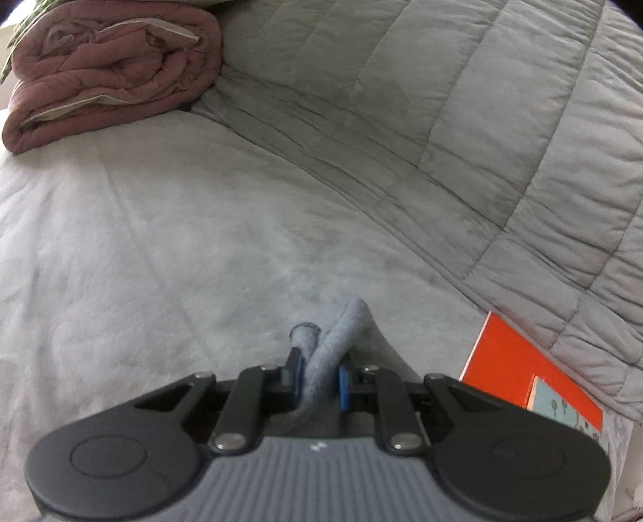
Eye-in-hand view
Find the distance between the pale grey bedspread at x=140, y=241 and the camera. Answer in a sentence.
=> That's 24.5 cm.
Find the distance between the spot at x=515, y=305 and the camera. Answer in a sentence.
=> That's 28.5 cm.
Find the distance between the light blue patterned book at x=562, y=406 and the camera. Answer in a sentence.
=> That's 21.8 cm.
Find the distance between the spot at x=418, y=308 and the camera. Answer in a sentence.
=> That's 28.1 cm.
